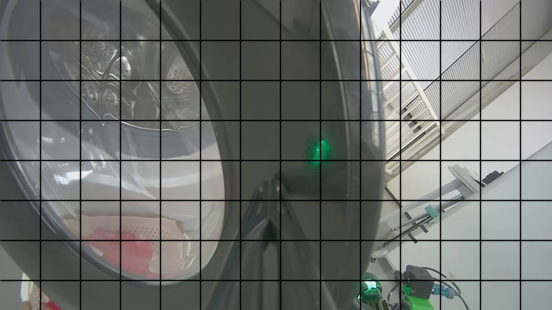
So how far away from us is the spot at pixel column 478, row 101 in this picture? 1.98 m
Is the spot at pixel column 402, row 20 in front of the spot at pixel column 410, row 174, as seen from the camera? yep
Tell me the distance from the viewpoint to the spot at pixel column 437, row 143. 2.20 m
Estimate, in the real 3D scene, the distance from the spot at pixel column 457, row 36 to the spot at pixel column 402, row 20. 0.56 m
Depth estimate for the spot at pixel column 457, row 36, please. 1.44 m
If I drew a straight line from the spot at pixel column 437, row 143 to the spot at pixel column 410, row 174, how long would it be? 0.43 m
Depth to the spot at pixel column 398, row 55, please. 1.42 m
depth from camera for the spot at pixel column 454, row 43 1.48 m
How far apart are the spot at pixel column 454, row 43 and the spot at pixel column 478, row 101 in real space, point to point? 0.90 m
